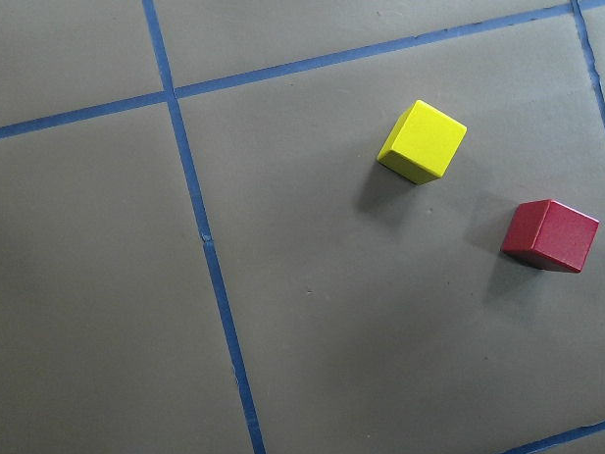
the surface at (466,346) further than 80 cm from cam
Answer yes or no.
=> No.
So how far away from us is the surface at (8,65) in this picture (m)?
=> Roughly 0.400 m.
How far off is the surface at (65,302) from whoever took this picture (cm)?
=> Roughly 39.4 cm.
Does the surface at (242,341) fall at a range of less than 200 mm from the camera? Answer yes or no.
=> No.
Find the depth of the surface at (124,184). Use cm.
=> Roughly 40.4 cm.
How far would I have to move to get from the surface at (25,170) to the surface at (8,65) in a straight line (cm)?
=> Roughly 9.5 cm.
